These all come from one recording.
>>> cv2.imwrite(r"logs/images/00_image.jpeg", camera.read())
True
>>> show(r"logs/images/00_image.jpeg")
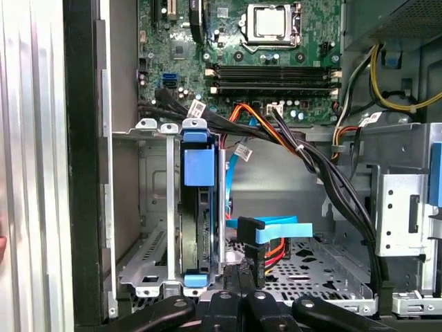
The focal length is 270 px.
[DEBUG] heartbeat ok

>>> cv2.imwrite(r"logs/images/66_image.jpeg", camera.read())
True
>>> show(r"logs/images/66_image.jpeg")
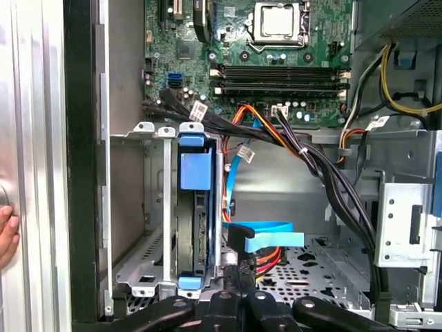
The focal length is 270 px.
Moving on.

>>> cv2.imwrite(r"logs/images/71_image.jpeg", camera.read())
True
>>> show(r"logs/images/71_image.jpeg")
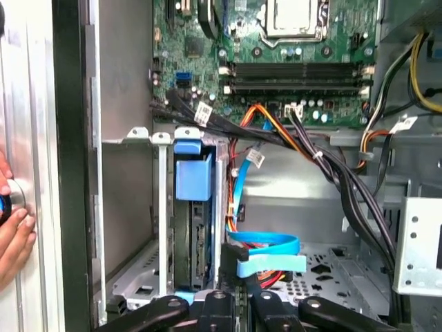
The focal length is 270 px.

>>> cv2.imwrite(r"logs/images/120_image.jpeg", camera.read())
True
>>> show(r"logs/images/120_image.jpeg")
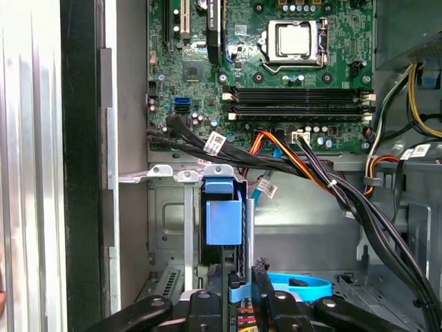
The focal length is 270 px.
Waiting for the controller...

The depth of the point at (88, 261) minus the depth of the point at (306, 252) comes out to -7.0 inches.
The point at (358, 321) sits 3.6 inches from the camera.
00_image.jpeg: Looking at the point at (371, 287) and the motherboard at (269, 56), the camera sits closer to the point at (371, 287).
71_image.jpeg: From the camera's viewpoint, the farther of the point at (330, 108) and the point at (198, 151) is the point at (330, 108).
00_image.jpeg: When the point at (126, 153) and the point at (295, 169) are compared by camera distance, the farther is the point at (295, 169).
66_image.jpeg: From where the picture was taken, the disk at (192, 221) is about 8.1 inches away.
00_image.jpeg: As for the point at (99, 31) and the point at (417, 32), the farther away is the point at (417, 32).
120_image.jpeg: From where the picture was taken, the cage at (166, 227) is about 12.4 inches away.
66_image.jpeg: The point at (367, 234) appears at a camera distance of 8.9 inches.
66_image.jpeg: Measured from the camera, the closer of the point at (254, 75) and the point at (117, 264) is the point at (117, 264).
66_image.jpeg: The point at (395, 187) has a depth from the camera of 7.4 inches.
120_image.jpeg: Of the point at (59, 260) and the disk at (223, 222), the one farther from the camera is the point at (59, 260).
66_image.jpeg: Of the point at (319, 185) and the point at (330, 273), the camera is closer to the point at (330, 273).
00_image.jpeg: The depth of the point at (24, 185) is 13.8 inches.
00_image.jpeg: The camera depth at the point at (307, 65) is 13.0 inches.
